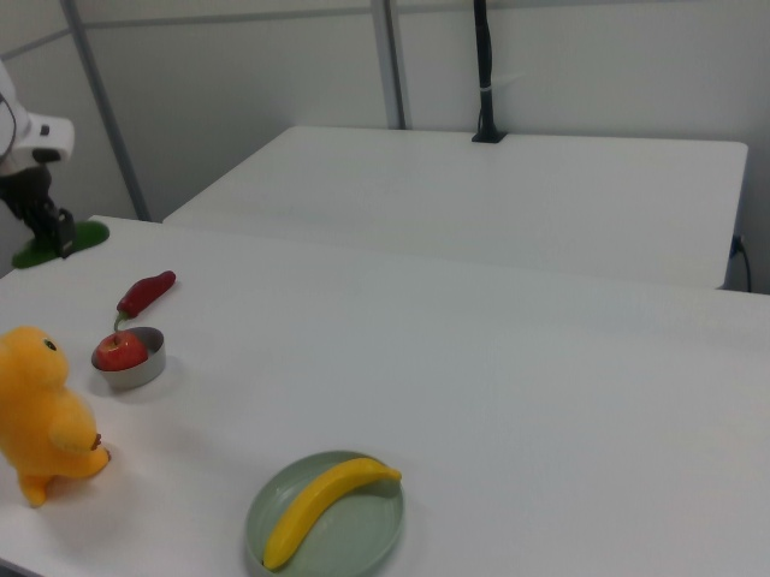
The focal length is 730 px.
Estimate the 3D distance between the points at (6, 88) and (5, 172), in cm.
11.2
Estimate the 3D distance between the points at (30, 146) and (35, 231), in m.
0.203
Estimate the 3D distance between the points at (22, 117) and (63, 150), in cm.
6.2
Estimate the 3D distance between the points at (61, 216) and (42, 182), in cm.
5.2
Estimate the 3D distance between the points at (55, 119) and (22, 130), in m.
0.057
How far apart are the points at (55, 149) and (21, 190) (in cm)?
8.5
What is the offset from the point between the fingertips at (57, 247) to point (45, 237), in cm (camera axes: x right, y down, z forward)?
-1.9, -1.5, 0.2
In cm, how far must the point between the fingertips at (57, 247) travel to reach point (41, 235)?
2.8
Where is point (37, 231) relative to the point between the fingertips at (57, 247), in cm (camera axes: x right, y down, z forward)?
-2.3, -2.3, -1.4
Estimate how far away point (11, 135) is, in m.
0.867
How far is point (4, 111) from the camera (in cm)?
85.3
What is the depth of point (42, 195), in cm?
100.1
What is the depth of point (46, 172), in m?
1.002
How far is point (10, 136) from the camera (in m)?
0.865
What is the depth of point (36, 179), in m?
0.983
